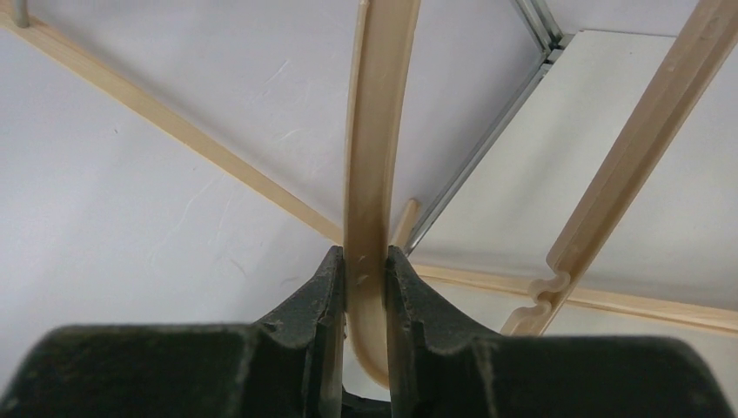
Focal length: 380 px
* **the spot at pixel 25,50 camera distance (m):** 0.37
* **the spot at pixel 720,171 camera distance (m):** 0.39
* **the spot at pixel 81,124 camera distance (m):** 0.42
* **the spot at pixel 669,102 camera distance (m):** 0.13
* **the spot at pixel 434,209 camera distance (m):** 0.67
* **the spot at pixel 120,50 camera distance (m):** 0.41
